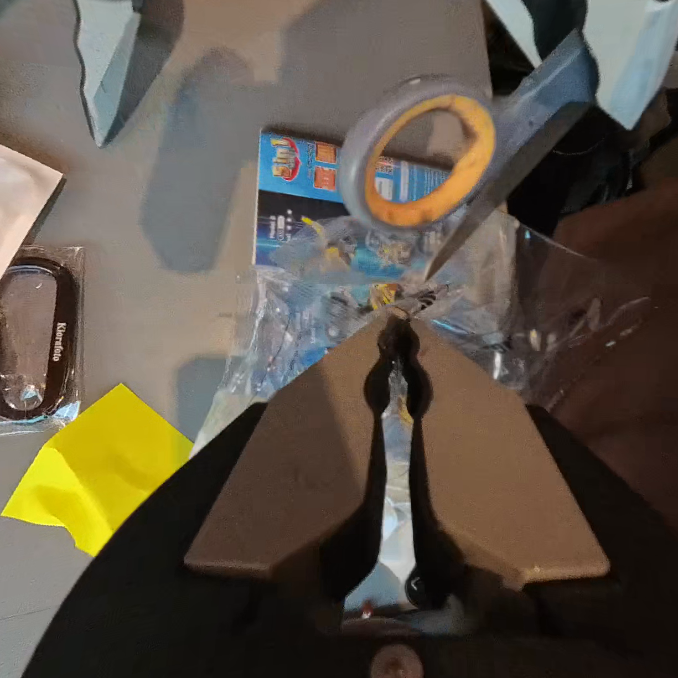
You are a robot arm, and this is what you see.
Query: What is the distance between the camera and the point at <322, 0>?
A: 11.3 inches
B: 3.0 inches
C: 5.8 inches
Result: A
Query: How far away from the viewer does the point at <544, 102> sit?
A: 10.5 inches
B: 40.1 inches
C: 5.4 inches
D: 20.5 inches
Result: C
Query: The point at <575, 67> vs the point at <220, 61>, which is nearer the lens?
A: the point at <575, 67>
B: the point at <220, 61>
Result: A
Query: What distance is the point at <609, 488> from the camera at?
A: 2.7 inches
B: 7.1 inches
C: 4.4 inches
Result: A
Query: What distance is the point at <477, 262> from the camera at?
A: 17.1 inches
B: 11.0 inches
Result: B
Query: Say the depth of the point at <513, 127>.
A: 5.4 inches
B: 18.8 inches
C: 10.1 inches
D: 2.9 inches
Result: A
